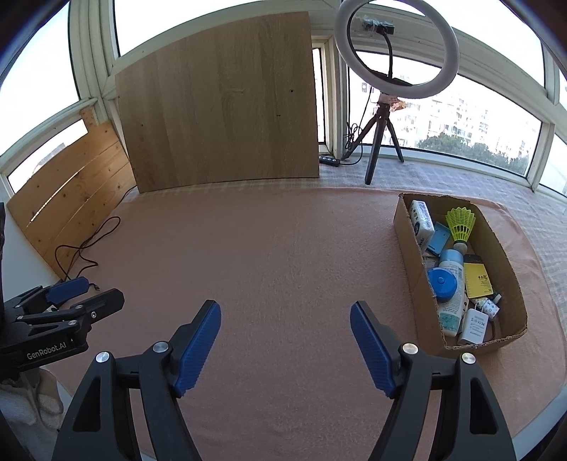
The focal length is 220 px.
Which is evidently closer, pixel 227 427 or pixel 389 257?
pixel 227 427

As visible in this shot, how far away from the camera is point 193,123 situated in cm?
44.2

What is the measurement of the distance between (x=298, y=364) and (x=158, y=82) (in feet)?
2.18

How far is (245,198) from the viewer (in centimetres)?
46.6

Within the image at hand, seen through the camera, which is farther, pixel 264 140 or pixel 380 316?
pixel 264 140

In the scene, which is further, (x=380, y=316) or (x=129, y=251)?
(x=129, y=251)

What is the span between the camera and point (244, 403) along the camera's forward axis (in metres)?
0.20

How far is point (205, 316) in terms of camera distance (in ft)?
0.31

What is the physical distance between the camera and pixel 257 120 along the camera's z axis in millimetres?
428

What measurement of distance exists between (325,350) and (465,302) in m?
0.21

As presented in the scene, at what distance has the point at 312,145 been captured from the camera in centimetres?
45.1

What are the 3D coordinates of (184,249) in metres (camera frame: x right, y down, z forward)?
(-0.186, 0.005, 0.378)

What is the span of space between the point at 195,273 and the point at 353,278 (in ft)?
0.81

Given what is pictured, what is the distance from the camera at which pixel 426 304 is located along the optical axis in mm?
208

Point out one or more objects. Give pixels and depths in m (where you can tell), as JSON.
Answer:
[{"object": "open cardboard box", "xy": [408, 241], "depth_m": 0.283}, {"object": "blue round lid", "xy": [442, 284], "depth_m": 0.220}, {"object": "large wooden board", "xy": [220, 106], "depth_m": 0.414}, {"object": "tissue pack", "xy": [421, 222], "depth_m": 0.275}, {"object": "white charger", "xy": [473, 326]}, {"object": "yellow shuttlecock", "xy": [460, 222], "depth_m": 0.281}]

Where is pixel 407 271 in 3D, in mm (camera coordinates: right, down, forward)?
(182, 37, 286)

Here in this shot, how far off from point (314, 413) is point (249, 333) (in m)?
0.13

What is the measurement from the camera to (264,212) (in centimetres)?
42.3
